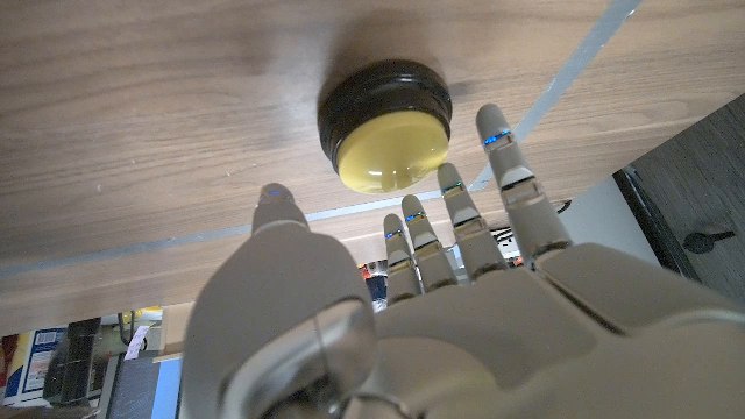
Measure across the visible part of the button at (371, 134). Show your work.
Actual size ≈ 7.8 cm
Edges: (328, 158), (448, 92)
Apparent size = √((448 - 328)² + (158 - 92)²) = 137 px
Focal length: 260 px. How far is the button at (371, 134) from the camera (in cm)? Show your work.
Distance from the camera = focal length · actual size / apparent size = 260 · 7.8 / 137 = 14.8 cm
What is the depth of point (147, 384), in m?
0.776
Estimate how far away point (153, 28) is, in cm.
10.2
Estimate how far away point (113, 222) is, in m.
0.218
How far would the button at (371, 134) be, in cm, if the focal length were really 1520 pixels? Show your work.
Distance from the camera = focal length · actual size / apparent size = 1520 · 7.8 / 137 = 86.5 cm
